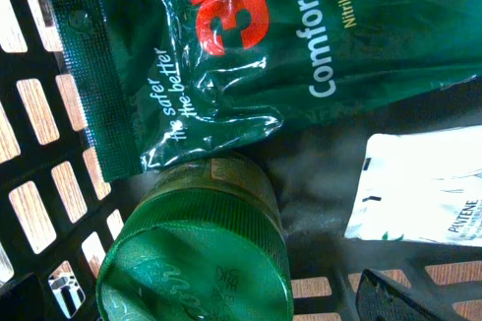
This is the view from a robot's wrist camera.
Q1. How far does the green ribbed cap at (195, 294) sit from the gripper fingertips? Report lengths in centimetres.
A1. Estimated at 0.8cm.

